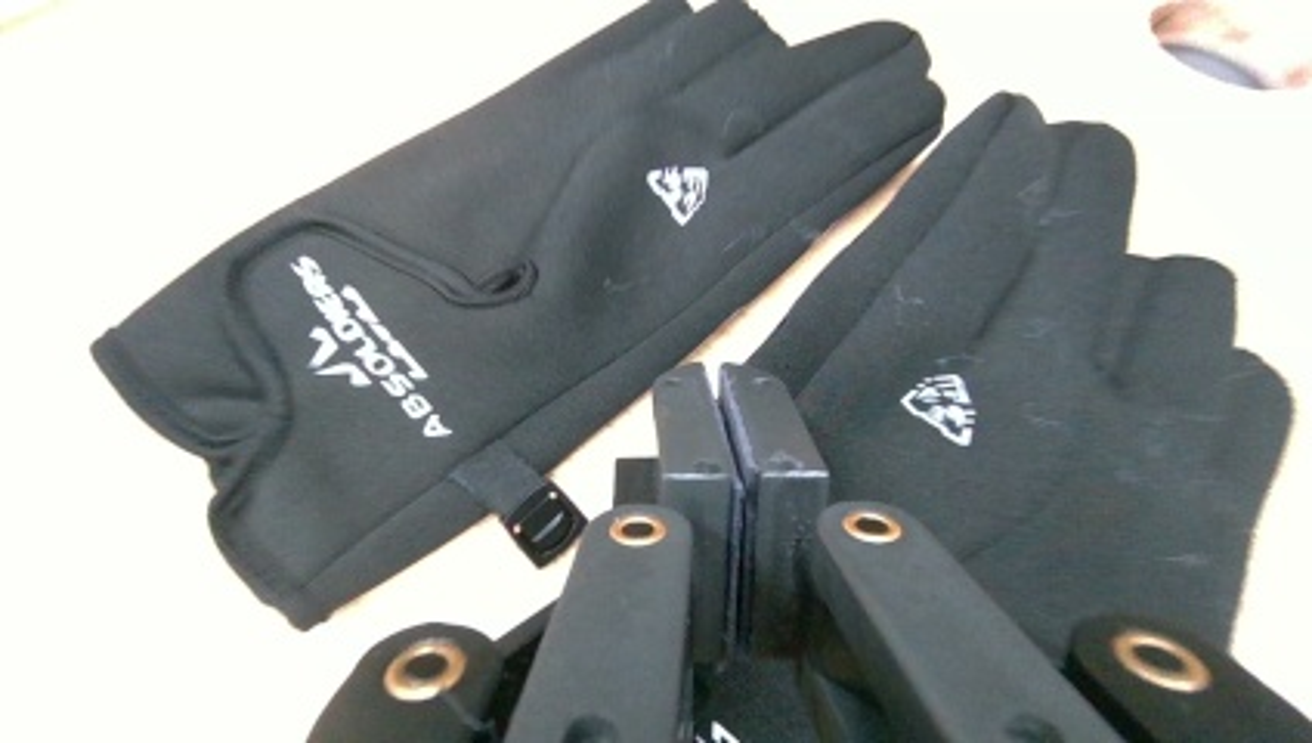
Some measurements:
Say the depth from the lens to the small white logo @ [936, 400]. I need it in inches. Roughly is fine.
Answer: 5 inches
